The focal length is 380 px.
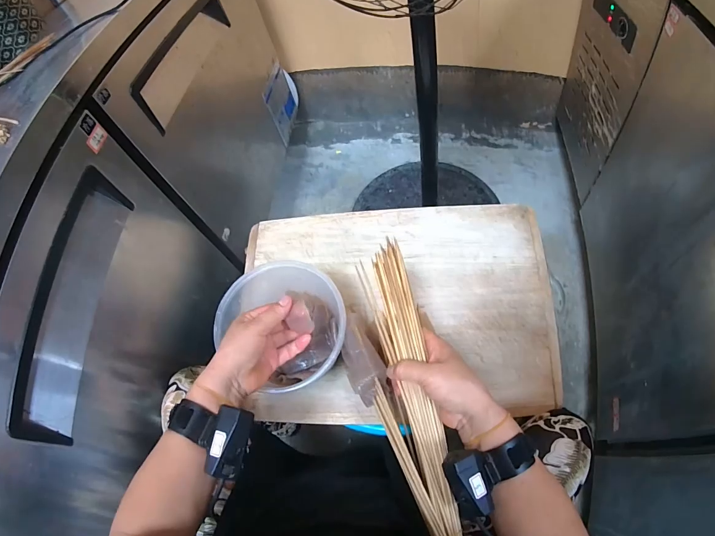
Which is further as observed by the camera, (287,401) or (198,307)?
(198,307)

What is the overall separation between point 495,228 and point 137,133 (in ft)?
1.83

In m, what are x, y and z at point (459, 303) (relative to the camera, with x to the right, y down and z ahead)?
(0.150, 0.052, 0.546)

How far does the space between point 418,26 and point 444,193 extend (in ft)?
1.91

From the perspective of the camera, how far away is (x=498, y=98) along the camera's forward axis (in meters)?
1.05

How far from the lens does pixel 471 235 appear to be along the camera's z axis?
59.1cm

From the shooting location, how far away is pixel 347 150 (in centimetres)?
121.5

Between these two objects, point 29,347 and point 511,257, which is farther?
point 511,257

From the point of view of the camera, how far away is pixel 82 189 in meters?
0.35

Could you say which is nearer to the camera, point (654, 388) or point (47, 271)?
point (47, 271)

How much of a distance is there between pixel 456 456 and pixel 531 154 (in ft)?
3.64

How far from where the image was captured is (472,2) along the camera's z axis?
0.74 meters

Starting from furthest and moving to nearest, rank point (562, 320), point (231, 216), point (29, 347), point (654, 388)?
point (562, 320) > point (231, 216) > point (654, 388) > point (29, 347)

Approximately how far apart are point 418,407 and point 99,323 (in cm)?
39.4

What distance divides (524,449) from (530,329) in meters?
0.24

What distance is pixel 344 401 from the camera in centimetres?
50.9

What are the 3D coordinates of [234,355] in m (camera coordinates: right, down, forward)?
(-0.122, 0.086, 0.359)

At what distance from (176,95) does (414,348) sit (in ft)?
1.67

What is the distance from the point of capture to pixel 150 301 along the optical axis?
0.50 metres

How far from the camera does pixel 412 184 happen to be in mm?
1061

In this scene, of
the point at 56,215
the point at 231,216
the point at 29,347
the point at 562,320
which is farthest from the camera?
the point at 562,320

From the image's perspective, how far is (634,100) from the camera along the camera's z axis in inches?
20.86

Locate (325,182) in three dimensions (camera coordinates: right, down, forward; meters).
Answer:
(-0.098, -0.269, 1.168)
